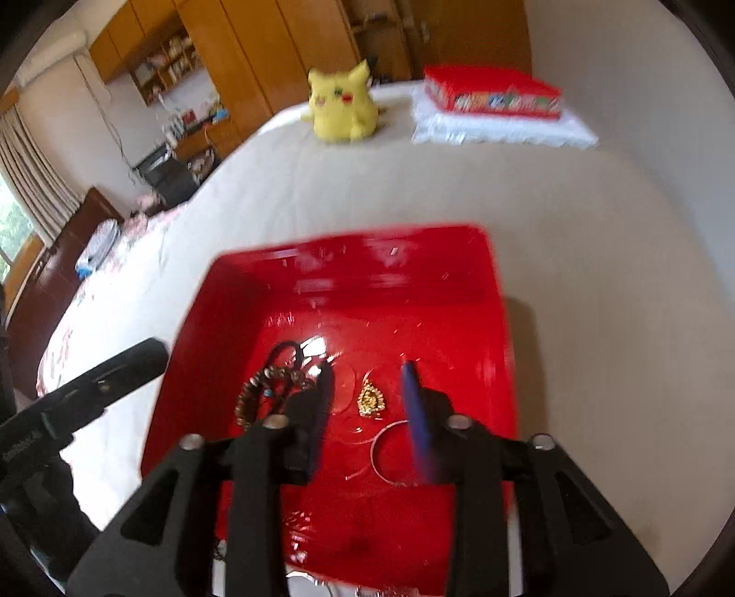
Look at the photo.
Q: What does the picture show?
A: A gripper is held above a red tray of jewellery in a bedroom.
Q: Which is nearer to the camera, would you say: pixel (x=547, y=147) or the gold pendant at (x=371, y=398)?
A: The gold pendant at (x=371, y=398) is in front.
Q: Depth reading at the red tray at (x=459, y=285)?
A: About 23.4 centimetres from the camera.
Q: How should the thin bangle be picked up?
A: Gently pinch its rim.
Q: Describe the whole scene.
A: A black gripper reaches over a red tray holding a few pieces of jewellery, including a beaded bracelet, a gold ornament and a thin bangle. Behind it on a pale surface are a yellow plush toy and a red box on something white. The room beyond has wooden cabinets, a bed and a curtained window.
Q: Find the distance between pixel (x=463, y=80) and the camera.
A: Estimated at 41.0 centimetres.
Q: Report the depth value at pixel (x=327, y=168).
A: Somewhere near 43.0 centimetres.
